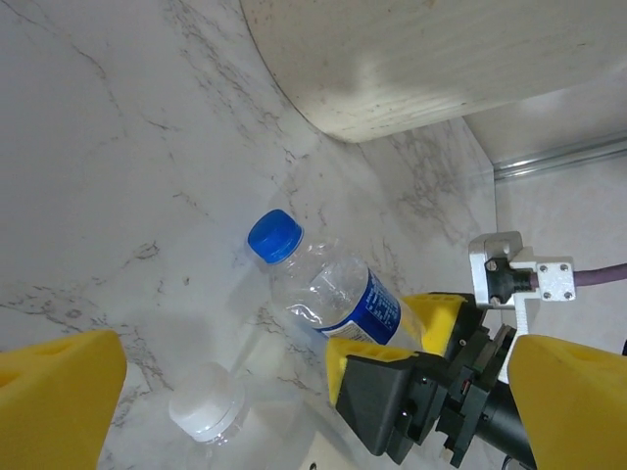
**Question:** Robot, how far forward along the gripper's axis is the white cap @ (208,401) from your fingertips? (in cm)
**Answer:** 3.8 cm.

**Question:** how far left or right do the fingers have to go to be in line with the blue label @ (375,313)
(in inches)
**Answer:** Right: 1.5 in.

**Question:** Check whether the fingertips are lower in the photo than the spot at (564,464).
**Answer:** No.

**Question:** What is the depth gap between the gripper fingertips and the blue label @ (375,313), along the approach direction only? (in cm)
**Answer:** 11.9 cm.

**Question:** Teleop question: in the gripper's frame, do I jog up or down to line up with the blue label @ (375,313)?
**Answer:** Down.

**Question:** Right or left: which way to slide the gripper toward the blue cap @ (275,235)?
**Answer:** Left.

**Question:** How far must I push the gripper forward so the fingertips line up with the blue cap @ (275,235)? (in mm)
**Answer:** 127 mm.

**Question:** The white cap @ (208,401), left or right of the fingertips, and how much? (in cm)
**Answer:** Left: 4.6 cm.

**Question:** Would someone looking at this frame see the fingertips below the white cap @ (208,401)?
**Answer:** No.

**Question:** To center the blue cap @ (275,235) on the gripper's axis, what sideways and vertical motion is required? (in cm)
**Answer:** Left: 2.5 cm, then down: 3.9 cm.

